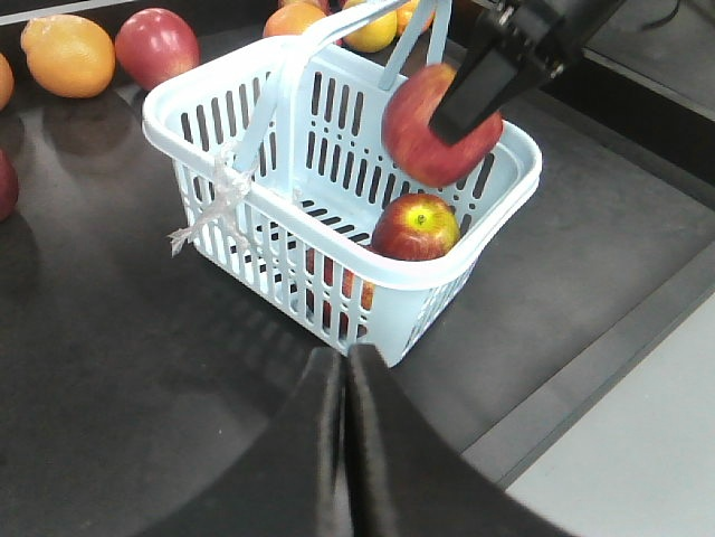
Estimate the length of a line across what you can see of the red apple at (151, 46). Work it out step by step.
Actual size ≈ 9.0 cm
Edge pixels: (120, 62), (189, 28)
Apparent size = sqrt((189 - 120)^2 + (62 - 28)^2) = 77 px
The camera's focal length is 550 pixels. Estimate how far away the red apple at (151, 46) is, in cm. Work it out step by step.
Distance = focal length * actual size / apparent size = 550 * 9.0 / 77 = 64.3 cm
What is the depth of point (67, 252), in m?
0.502
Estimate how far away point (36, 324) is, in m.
0.445
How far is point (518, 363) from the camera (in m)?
0.455
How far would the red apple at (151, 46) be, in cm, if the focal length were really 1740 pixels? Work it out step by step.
Distance = focal length * actual size / apparent size = 1740 * 9.0 / 77 = 203.4 cm
